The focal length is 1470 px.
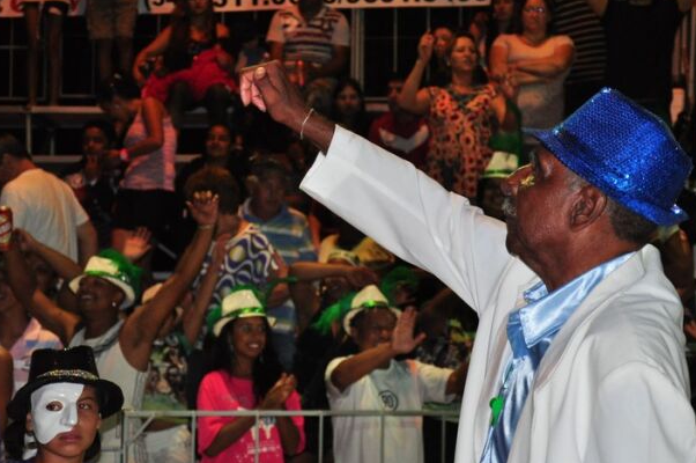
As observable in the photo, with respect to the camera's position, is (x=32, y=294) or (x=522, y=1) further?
(x=522, y=1)

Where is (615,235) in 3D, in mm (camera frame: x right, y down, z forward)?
(603, 9, 3323)

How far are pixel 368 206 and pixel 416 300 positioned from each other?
5084mm

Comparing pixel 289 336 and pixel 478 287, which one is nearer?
pixel 478 287

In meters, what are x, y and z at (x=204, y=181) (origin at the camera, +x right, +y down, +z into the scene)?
(-0.82, -0.29, 8.35)

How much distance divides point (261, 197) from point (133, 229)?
138 cm

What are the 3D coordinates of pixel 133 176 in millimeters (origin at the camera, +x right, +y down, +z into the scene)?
(-1522, -390, 10444)

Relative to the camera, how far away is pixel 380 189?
386 centimetres

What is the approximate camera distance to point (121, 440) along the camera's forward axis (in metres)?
6.35

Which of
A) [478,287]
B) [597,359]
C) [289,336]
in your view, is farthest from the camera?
[289,336]

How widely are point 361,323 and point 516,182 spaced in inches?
173

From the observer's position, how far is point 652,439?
113 inches

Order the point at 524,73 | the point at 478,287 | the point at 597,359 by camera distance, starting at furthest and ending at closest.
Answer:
the point at 524,73, the point at 478,287, the point at 597,359

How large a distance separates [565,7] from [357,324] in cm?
389

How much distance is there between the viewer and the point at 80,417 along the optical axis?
5.39 metres

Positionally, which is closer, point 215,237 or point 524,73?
point 215,237

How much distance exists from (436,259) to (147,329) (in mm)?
3363

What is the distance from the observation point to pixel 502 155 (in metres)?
9.24

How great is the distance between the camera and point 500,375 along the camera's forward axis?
3441 millimetres

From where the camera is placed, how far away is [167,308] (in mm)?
7063

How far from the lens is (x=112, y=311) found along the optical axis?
24.4ft

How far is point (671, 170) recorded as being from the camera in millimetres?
3242

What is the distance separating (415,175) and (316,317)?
4.76 m
